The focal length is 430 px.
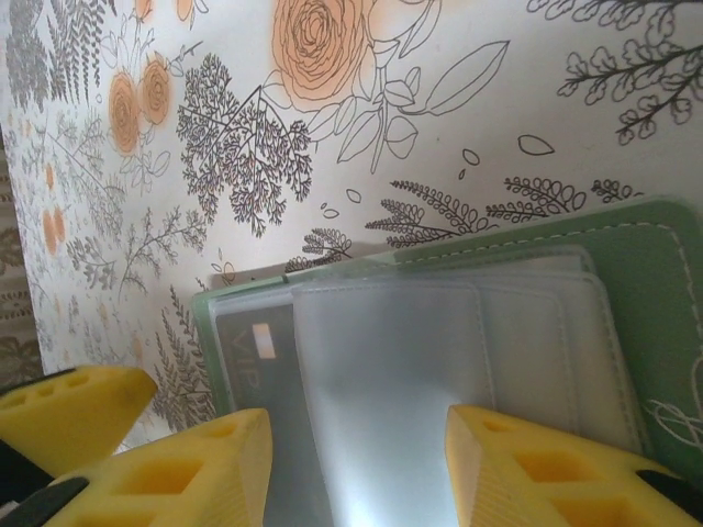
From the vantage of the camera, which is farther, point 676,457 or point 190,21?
point 190,21

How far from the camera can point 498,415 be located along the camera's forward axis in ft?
0.271

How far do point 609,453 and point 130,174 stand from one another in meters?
0.230

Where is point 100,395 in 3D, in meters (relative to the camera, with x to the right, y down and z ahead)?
(-0.112, 0.059, 0.188)

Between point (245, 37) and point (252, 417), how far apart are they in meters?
0.116

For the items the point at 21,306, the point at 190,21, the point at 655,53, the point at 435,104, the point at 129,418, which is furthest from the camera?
the point at 21,306

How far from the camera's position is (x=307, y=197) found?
126 millimetres

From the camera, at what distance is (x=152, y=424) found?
250mm

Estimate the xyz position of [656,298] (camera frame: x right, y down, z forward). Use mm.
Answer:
(47, 5, 66)

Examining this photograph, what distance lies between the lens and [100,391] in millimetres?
187

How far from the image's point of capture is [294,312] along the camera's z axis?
122 mm

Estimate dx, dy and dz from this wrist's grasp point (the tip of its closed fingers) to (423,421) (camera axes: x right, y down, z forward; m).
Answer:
(0.015, 0.001, 0.005)

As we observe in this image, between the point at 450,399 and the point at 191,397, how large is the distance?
0.153 metres

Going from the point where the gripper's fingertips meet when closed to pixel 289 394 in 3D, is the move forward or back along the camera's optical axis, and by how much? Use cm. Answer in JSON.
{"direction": "forward", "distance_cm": 4.1}

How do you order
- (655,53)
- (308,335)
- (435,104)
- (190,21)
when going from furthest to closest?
(190,21), (308,335), (435,104), (655,53)

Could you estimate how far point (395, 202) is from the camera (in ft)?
0.340

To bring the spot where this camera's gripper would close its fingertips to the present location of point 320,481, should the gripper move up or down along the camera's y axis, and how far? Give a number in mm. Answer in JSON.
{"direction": "down", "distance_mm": 32}

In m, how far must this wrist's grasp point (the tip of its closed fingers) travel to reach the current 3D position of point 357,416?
0.017

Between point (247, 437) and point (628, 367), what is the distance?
2.60 inches

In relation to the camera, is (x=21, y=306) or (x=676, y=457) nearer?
(x=676, y=457)

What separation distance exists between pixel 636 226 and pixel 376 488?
0.281 feet

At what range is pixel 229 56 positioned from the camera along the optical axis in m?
0.143

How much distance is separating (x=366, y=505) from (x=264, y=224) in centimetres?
8.9

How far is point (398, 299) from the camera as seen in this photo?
0.322 ft

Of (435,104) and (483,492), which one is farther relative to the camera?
(435,104)

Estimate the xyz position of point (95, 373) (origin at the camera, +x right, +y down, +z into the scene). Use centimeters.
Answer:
(-11.9, 5.1, 19.4)

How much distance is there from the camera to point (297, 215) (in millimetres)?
130
